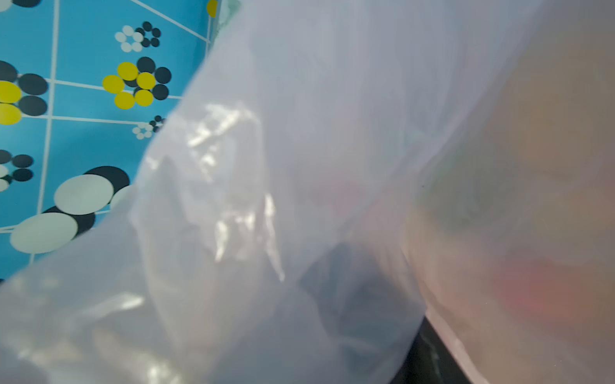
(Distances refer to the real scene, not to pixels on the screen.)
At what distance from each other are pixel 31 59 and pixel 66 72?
0.034 meters

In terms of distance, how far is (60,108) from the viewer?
39.1 cm

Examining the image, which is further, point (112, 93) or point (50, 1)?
point (112, 93)

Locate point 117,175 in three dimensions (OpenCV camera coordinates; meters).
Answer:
(-0.342, -0.030, 0.489)

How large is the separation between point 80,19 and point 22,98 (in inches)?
4.90

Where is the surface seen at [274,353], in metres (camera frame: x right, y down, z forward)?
(-0.011, 0.051, 0.094)

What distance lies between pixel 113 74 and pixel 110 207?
0.747ft

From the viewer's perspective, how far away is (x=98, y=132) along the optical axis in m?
0.436

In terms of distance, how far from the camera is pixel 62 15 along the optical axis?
1.134ft

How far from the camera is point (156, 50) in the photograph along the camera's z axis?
0.433m

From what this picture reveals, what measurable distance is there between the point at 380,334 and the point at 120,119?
522 millimetres

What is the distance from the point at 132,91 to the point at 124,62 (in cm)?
4.2

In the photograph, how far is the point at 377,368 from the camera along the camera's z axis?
0.233ft

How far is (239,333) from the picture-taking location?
0.193m

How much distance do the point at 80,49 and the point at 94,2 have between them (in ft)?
0.210

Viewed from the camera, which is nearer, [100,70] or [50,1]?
[50,1]

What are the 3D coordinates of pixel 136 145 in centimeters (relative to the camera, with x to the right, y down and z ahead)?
(-30.9, -8.2, 48.5)

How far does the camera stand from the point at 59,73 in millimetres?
371

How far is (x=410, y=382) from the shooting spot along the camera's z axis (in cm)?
6.5

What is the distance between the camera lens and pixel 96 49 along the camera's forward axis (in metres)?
0.383
